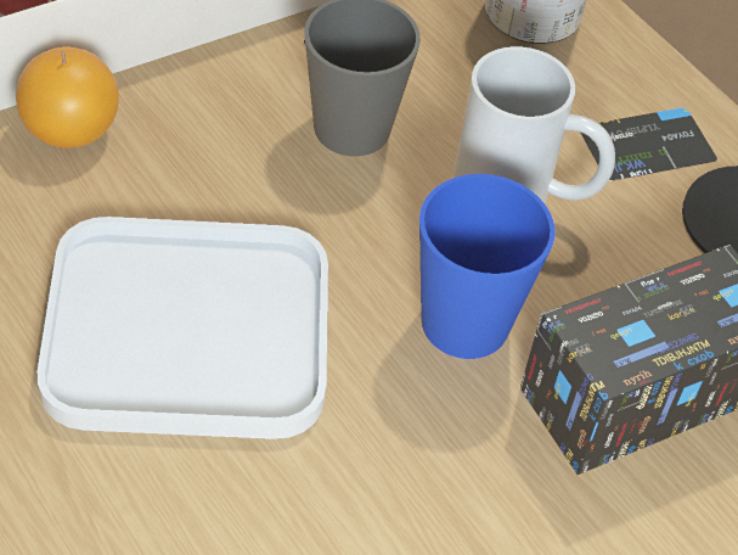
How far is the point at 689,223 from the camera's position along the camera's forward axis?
3.445 feet

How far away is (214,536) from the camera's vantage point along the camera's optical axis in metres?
0.875

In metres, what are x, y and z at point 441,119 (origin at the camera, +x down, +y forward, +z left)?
(-0.112, 1.097, -0.052)

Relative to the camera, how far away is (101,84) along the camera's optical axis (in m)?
1.016

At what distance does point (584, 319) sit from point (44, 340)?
1.061 feet

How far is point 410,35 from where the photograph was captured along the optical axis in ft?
3.380

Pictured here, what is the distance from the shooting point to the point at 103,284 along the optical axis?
3.203 feet

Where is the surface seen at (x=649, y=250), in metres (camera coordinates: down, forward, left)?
(-0.018, 1.037, -0.188)

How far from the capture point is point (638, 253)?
3.394 ft

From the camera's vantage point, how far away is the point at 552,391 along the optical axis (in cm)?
91.6

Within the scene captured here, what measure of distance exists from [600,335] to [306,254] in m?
0.214

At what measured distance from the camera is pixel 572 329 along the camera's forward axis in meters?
0.891

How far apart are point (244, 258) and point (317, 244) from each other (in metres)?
0.049

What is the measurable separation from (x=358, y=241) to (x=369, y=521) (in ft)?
0.688

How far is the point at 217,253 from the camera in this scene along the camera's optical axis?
1.000m

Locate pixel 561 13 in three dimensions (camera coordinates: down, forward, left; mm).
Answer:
(-192, 1130, -140)
